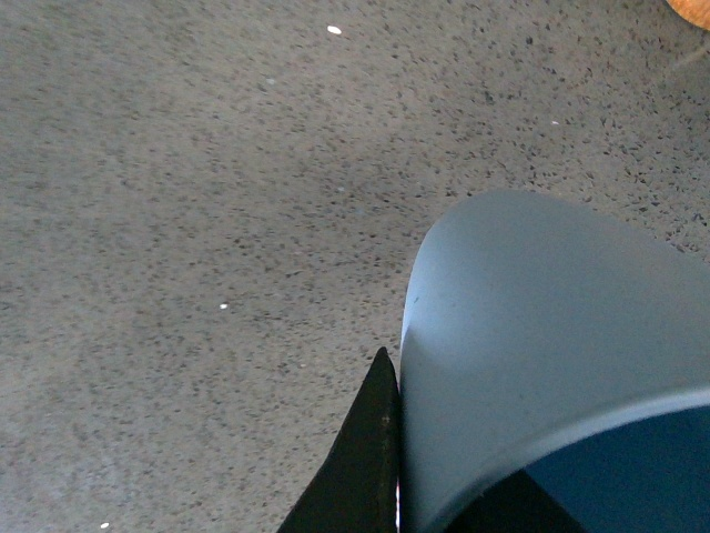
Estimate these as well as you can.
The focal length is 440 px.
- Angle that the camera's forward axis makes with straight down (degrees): 9 degrees
